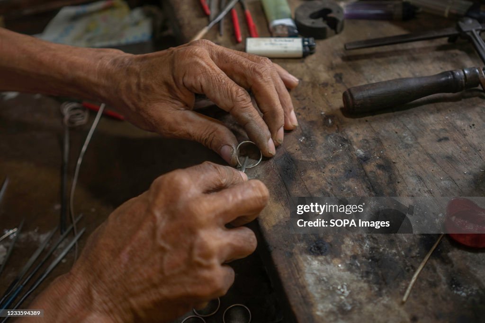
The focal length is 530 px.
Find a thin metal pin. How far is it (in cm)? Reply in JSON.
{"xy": [420, 268], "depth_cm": 35.7}
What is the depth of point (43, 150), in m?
0.60
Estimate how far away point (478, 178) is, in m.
0.40
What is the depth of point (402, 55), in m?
0.49
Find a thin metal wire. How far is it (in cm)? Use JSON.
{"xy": [76, 171], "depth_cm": 57.1}
